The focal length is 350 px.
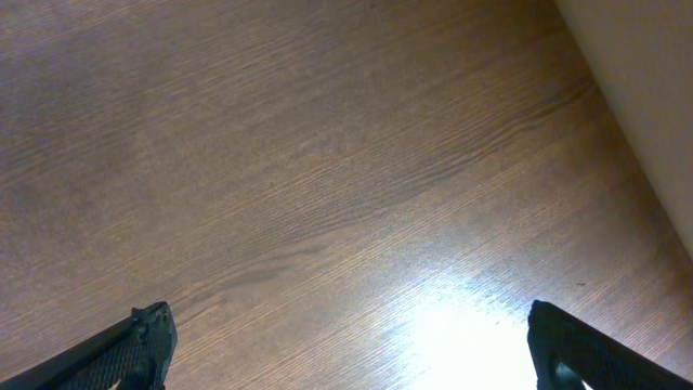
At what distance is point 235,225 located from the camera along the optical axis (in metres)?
0.32

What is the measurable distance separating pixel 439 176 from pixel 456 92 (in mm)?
93

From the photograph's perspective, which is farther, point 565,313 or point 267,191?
point 267,191

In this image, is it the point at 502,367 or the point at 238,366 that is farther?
the point at 502,367

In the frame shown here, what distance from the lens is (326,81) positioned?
1.140ft

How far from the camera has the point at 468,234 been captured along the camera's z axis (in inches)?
14.07

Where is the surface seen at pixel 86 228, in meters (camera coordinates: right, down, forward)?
(-0.218, 0.029, 0.295)

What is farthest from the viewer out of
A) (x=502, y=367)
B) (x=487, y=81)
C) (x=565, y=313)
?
(x=487, y=81)

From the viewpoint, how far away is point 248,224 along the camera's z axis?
320mm

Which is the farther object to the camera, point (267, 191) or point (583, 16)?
point (583, 16)

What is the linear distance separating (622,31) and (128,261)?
520mm

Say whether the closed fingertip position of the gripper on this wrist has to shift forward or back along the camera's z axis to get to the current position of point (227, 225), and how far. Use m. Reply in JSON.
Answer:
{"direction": "forward", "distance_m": 0.222}

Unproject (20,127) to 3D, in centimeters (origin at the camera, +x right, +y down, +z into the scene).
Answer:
(-27.4, -5.6, 29.4)

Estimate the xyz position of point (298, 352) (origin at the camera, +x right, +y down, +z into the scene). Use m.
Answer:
(-0.041, 0.144, 0.317)

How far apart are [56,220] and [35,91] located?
0.11 m

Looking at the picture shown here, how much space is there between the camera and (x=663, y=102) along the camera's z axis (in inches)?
13.67

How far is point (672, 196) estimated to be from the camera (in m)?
0.38

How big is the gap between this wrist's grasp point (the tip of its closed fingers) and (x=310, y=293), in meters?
0.24

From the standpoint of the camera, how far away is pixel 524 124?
383 mm

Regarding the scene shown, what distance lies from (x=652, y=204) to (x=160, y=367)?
51.2 centimetres

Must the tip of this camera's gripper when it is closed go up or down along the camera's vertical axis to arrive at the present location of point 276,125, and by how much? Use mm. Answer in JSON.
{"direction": "up", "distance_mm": 100}

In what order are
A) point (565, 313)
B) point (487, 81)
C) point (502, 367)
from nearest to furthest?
point (565, 313), point (502, 367), point (487, 81)

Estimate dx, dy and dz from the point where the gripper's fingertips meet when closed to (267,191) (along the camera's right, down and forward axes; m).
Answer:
(-0.070, -0.037, 0.231)

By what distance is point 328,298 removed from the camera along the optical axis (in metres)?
0.33

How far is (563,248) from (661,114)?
166 mm

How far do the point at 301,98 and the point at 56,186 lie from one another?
225 mm

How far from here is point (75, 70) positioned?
12.08 inches
